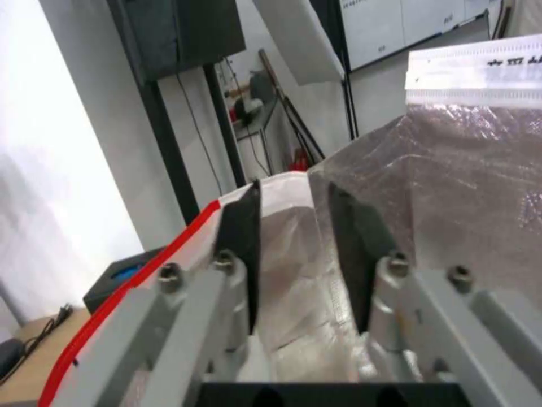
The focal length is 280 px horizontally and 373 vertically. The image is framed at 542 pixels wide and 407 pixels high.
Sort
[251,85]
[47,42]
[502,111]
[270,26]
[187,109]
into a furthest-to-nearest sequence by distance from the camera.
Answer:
[251,85]
[270,26]
[187,109]
[47,42]
[502,111]

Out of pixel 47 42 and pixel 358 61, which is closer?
pixel 47 42

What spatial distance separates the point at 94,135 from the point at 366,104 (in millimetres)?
2639

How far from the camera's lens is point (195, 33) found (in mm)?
925

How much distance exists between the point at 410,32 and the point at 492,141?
264.1 cm

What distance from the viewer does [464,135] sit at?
0.681 ft

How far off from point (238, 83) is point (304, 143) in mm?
793

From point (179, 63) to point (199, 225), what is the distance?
681 millimetres

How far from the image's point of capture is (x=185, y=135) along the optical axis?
1058mm

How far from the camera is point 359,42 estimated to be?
7.822ft

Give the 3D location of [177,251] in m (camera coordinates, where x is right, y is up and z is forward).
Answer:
(-0.078, -0.030, 0.231)

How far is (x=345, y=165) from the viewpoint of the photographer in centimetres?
23.1

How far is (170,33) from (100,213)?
0.43 m

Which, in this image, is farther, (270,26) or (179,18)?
(270,26)

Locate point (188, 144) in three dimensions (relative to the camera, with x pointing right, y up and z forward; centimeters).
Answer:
(-31.9, 17.1, 106.9)

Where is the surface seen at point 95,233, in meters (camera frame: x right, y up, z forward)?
(-0.502, -0.064, 0.781)

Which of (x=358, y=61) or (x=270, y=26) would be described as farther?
(x=358, y=61)

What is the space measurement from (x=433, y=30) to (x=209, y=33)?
222.3cm

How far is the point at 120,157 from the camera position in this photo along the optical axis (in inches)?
29.43

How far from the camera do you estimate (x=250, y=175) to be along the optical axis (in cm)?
183.6

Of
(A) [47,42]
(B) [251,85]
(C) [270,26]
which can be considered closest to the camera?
(A) [47,42]

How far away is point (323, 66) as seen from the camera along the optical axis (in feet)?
4.93

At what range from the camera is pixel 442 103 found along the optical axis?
20.5 centimetres
